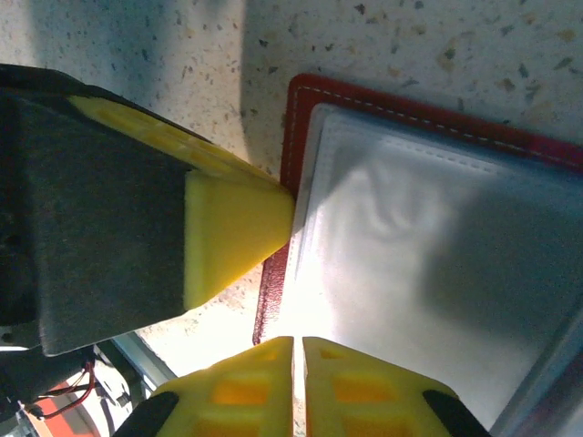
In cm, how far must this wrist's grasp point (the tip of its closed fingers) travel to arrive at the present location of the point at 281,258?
3.5

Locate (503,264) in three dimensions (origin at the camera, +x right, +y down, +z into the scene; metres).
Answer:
(0.043, 0.009, 0.073)

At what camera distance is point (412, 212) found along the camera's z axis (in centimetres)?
7.9

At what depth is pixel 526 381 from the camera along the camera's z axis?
7.7cm

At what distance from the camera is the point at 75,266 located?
0.251 ft

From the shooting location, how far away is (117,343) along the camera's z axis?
299mm

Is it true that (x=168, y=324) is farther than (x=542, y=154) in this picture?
Yes

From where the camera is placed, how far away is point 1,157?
0.233 feet

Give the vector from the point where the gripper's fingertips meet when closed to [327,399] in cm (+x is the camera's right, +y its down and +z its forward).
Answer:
(0.5, -0.4, -3.2)

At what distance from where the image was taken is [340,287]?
0.328ft

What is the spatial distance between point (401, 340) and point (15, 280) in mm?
96

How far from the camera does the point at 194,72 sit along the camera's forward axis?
0.403 ft

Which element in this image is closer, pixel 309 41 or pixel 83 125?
pixel 83 125

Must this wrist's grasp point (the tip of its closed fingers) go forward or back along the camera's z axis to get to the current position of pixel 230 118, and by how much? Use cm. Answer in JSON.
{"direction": "forward", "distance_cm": 2.6}

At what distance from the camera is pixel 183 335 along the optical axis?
20.4cm

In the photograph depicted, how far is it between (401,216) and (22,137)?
0.257ft

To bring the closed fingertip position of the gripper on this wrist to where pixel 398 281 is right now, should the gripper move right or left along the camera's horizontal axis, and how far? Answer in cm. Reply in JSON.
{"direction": "right", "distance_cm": 2.5}

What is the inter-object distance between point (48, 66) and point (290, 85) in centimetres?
17.8

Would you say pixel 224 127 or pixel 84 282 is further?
pixel 224 127

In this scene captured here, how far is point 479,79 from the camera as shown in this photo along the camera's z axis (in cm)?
7.0

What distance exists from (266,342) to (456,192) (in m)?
0.054

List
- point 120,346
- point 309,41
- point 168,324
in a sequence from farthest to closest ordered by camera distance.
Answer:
1. point 120,346
2. point 168,324
3. point 309,41

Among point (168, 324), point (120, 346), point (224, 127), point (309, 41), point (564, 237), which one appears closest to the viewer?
point (564, 237)

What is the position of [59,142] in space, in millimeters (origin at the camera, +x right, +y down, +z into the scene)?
(-45, -15, 68)

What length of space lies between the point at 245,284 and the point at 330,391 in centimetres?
8.6

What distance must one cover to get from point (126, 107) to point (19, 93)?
1.49 inches

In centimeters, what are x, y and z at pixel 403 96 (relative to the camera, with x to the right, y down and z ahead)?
(2.5, -2.8, 8.0)
